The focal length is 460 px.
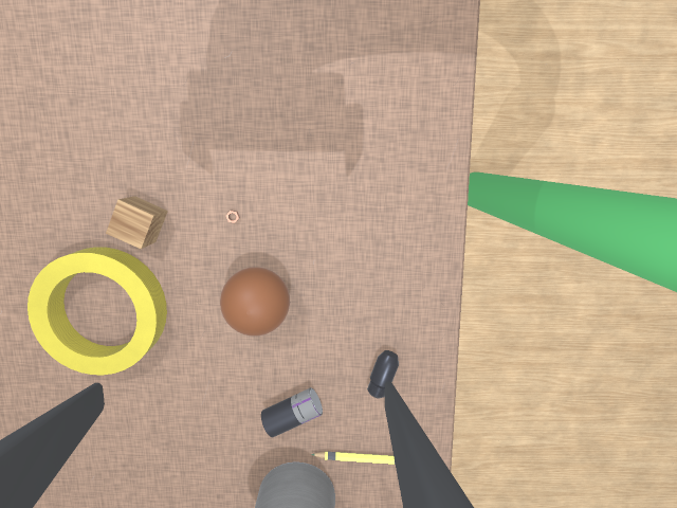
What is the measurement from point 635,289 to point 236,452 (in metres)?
1.213

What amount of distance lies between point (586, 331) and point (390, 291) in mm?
1094

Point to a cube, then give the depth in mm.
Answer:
(136,221), 365 mm

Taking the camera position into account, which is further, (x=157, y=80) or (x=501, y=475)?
(x=501, y=475)

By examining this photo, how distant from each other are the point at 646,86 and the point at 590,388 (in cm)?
81.9

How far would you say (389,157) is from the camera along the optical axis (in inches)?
14.99

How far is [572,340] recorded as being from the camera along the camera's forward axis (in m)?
1.279

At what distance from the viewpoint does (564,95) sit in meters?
1.143

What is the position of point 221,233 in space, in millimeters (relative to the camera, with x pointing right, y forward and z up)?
(-101, 396, 18)

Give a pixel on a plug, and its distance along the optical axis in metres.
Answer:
(383, 373), 0.401 metres

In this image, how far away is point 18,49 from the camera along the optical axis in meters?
0.367

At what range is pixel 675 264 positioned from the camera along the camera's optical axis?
1.344ft

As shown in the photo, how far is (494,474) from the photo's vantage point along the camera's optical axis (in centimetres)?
137.2

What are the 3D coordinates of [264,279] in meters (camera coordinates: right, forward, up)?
(-0.058, 0.361, -0.020)

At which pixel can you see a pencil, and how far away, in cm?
(355, 457), 43.3 cm

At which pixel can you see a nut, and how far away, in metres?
[229, 217], 0.390 metres

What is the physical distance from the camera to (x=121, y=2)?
0.359 metres

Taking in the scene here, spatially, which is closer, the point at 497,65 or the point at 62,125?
the point at 62,125

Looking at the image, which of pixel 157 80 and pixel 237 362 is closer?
pixel 157 80

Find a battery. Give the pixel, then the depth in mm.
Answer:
(291, 413), 404 mm

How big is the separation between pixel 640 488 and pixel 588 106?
1129 mm

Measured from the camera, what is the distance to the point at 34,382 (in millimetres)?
429

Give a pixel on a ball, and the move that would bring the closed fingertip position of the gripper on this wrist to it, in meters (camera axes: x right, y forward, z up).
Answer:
(255,301), offset (-0.031, 0.194, 0.012)
